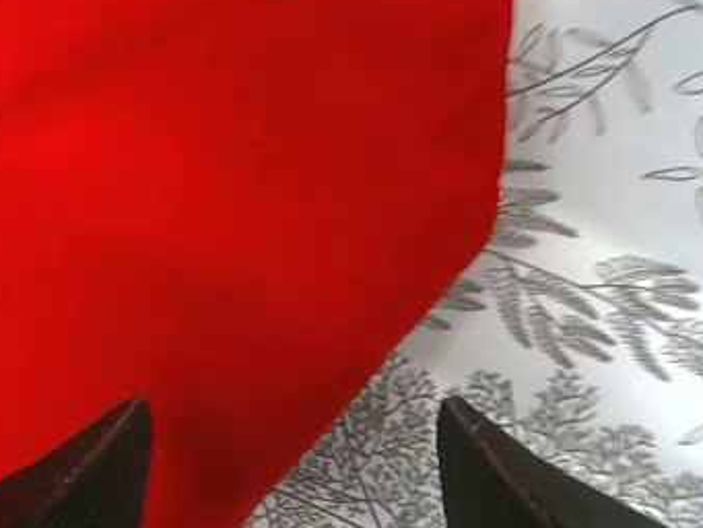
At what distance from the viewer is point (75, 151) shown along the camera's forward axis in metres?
0.151

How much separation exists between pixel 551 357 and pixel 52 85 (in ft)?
0.354

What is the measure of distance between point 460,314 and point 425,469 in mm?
35

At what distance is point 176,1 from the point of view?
14.3 cm

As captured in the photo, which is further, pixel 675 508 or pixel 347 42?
pixel 675 508

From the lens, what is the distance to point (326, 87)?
0.147 m

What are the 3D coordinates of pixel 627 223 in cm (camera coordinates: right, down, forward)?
(5.1, -0.7, 15.3)

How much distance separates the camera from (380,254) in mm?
156

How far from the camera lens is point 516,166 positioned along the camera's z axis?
0.152 metres

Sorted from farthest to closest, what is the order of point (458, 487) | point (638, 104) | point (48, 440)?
point (48, 440) > point (638, 104) > point (458, 487)

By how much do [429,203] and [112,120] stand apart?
0.200ft

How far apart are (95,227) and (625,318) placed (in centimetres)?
10.4

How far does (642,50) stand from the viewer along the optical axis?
14.6 centimetres

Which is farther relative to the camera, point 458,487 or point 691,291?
point 691,291

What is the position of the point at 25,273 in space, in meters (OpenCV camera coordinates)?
(-0.065, 0.002, 0.159)

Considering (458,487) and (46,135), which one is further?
(46,135)

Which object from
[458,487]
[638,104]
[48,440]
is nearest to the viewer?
[458,487]

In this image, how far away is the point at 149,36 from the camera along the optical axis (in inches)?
5.69

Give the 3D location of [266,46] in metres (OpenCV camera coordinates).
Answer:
(-0.015, -0.039, 0.146)

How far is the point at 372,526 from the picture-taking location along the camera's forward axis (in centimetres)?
17.2

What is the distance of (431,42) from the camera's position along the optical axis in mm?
146

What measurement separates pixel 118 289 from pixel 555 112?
0.089 metres

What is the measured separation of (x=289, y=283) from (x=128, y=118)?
0.142 feet
